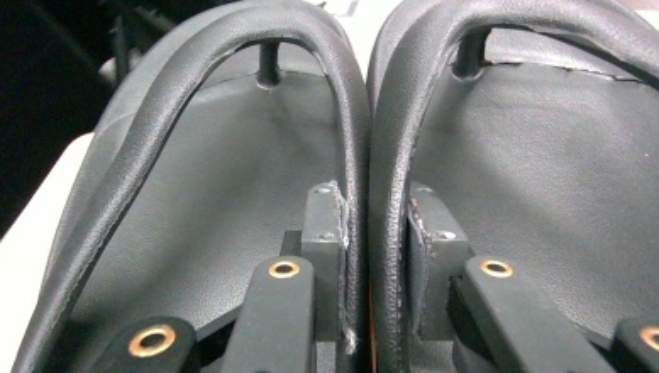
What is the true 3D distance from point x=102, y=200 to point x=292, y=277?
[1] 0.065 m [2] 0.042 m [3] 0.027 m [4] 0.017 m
1
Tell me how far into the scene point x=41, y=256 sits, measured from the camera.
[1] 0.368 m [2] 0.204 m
1
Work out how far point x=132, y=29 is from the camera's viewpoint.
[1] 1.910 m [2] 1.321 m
2
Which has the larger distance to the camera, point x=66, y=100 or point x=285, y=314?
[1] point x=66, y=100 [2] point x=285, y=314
1
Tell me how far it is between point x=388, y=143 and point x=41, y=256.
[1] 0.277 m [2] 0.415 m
2
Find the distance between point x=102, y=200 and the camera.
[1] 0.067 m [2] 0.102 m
2
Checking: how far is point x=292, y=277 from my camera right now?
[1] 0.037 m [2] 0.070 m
2
